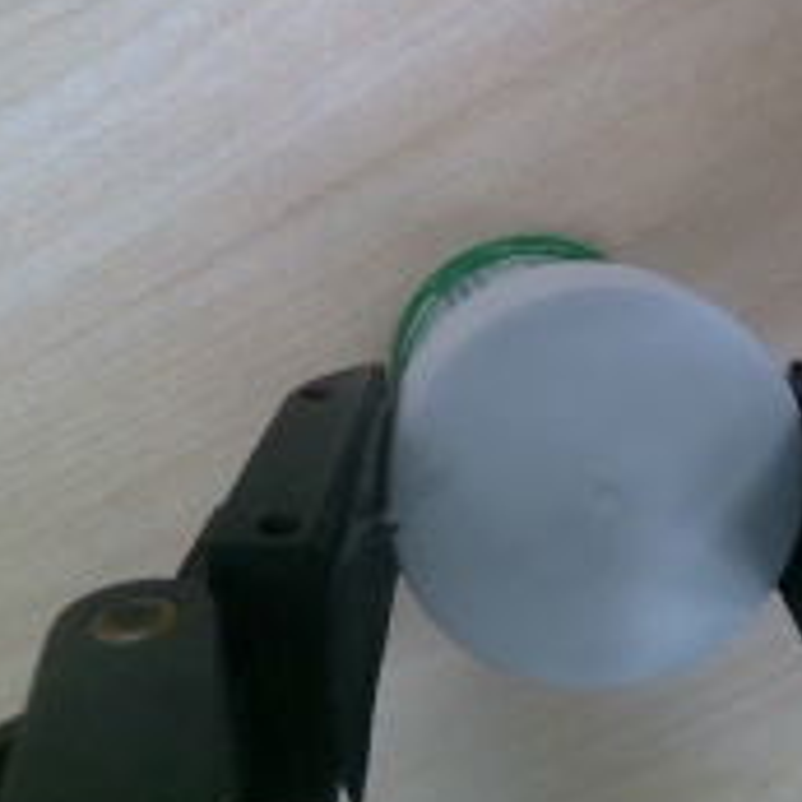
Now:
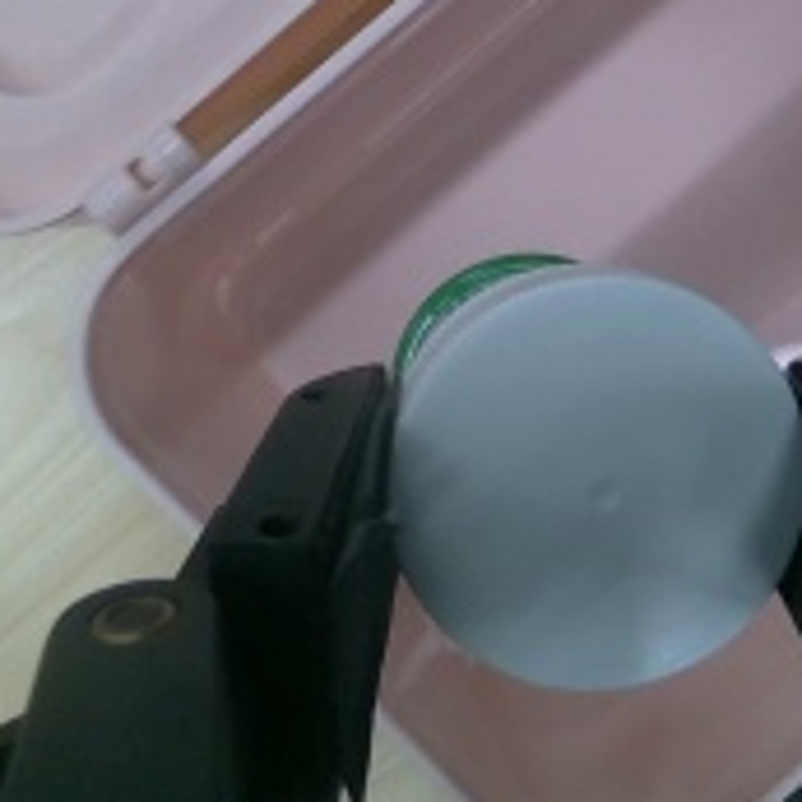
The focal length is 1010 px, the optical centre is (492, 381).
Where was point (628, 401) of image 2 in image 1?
moved
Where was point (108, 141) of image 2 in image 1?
out of view
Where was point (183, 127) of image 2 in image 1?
out of view
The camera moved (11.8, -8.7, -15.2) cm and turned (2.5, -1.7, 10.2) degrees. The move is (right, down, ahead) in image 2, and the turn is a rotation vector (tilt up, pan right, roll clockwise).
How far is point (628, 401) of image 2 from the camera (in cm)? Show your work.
In image 1: it moved, so can't triangulate
Depth: about 9.4 cm
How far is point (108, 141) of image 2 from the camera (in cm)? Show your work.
In image 1: out of view, so can't triangulate
Depth: about 18.1 cm
